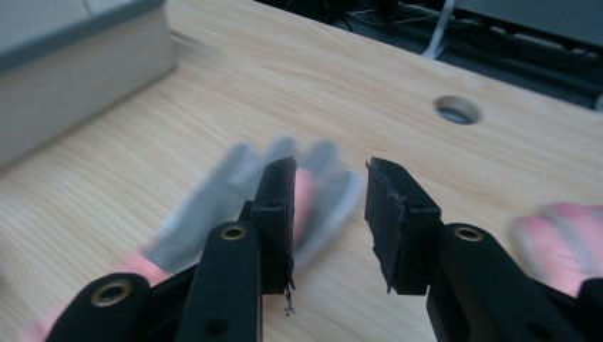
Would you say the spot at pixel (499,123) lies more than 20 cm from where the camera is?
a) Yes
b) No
a)
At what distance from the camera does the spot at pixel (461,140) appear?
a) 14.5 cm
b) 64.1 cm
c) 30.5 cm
c)
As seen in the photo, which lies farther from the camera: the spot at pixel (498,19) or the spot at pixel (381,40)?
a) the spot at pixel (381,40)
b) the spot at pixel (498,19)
a)
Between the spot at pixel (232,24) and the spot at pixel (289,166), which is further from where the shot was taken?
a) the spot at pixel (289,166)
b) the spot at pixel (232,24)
b)
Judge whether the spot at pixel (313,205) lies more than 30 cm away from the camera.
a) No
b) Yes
a)
